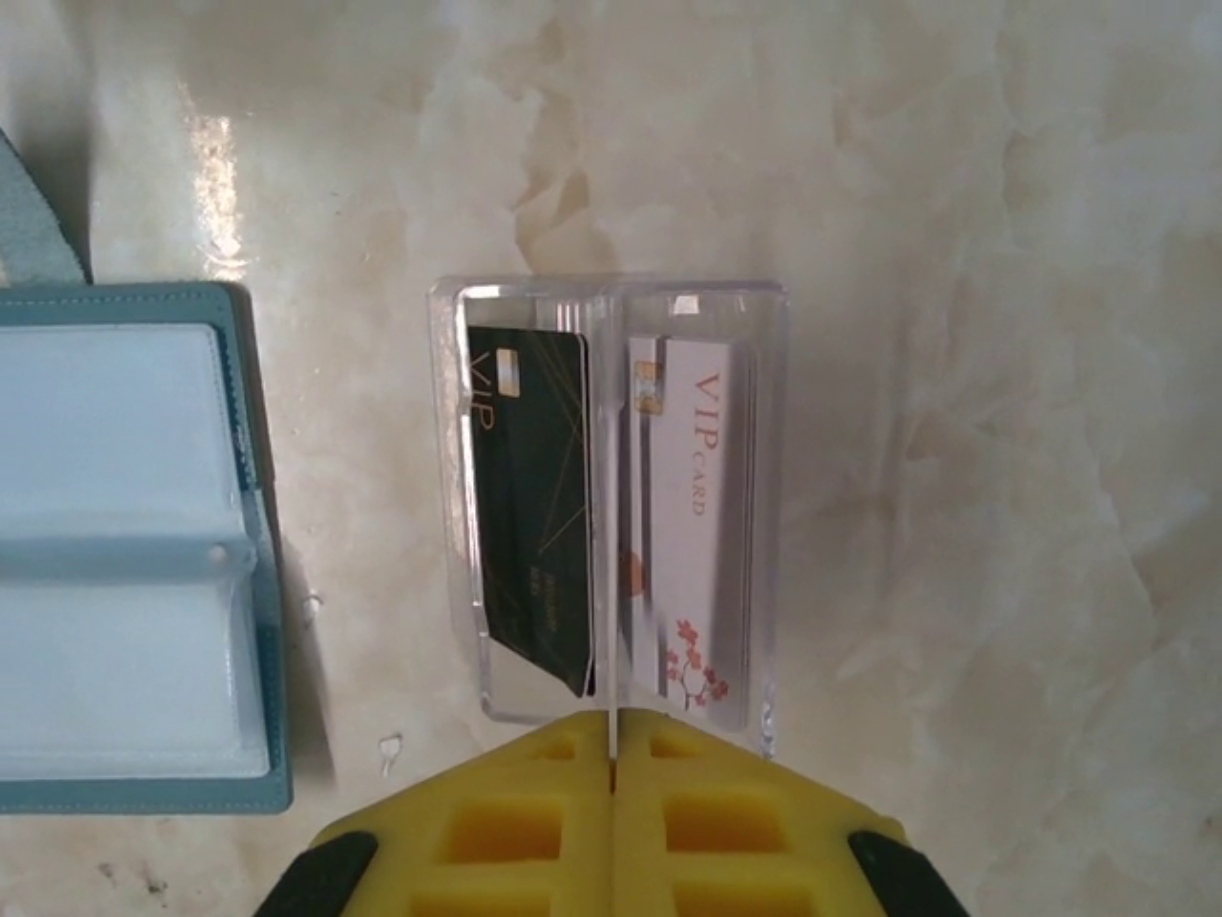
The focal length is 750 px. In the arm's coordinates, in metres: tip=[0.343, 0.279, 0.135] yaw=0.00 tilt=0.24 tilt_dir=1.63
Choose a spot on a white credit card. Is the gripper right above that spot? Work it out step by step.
White credit card: pixel (684, 535)
Where the gripper would land: (617, 555)
Error right in the picture ≈ 0.015 m
Error up in the picture ≈ 0.005 m
Picture right, in the arm's axes = (cos(yaw), sin(yaw)) = (cos(0.00), sin(0.00)) = (1.000, 0.000)
Picture up, in the arm's axes = (-sin(yaw), cos(yaw)) = (0.000, 1.000)
Move = error right * picture right + error up * picture up = 0.015 * (1.000, 0.000) + 0.005 * (0.000, 1.000) = (0.015, 0.005) m
Target = tip + move = (0.343, 0.279) + (0.015, 0.005) = (0.358, 0.284) m
Distance to move = sqrt(0.015^2 + 0.005^2) = 0.016 m
Lined up (within 0.02 m)? 0.016 < 0.02, so yes
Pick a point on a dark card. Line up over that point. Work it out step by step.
Dark card: pixel (527, 373)
Where the gripper would land: (617, 555)
Error right in the picture ≈ -0.020 m
Error up in the picture ≈ 0.039 m
Picture right, in the arm's axes = (cos(yaw), sin(yaw)) = (cos(0.00), sin(0.00)) = (1.000, 0.000)
Picture up, in the arm's axes = (-sin(yaw), cos(yaw)) = (0.000, 1.000)
Move = error right * picture right + error up * picture up = -0.020 * (1.000, 0.000) + 0.039 * (0.000, 1.000) = (-0.020, 0.039) m
Target = tip + move = (0.343, 0.279) + (-0.020, 0.039) = (0.323, 0.318) m
Distance to move = sqrt((-0.020)^2 + 0.039^2) = 0.044 m
Lined up before the move (within 0.02 m)? 0.044 >= 0.02, so no
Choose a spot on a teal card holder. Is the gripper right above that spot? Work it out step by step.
Teal card holder: pixel (142, 625)
Where the gripper would land: (617, 555)
Error right in the picture ≈ -0.132 m
Error up in the picture ≈ -0.032 m
Picture right, in the arm's axes = (cos(yaw), sin(yaw)) = (cos(0.00), sin(0.00)) = (1.000, 0.000)
Picture up, in the arm's axes = (-sin(yaw), cos(yaw)) = (0.000, 1.000)
Move = error right * picture right + error up * picture up = -0.132 * (1.000, 0.000) + (-0.032) * (0.000, 1.000) = (-0.132, -0.032) m
Target = tip + move = (0.343, 0.279) + (-0.132, -0.032) = (0.211, 0.247) m
Distance to move = sqrt((-0.132)^2 + (-0.032)^2) = 0.136 m
Lined up (within 0.02 m)? 0.136 >= 0.02, so no
